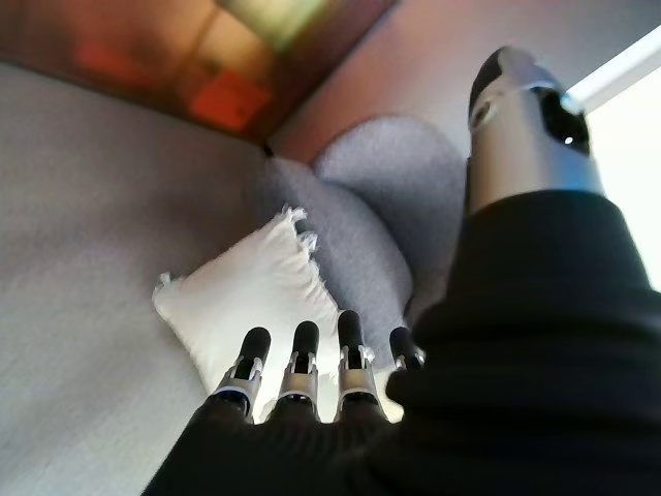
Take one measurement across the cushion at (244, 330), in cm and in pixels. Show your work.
Physical size ≈ 32.5 cm
Opposite edges: (193, 359), (323, 287)
Size in pixels = √((323 − 193)² + (359 − 287)²) = 149 px
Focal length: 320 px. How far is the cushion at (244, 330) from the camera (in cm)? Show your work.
Depth = focal length × physical size / size in pixels = 320 × 32.5 / 149 = 69.8 cm
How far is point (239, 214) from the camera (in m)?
1.197
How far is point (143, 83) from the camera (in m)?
1.083
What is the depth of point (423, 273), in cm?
112.1
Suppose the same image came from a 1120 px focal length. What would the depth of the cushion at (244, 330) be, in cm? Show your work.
Depth = focal length × physical size / size in pixels = 1120 × 32.5 / 149 = 244.3 cm
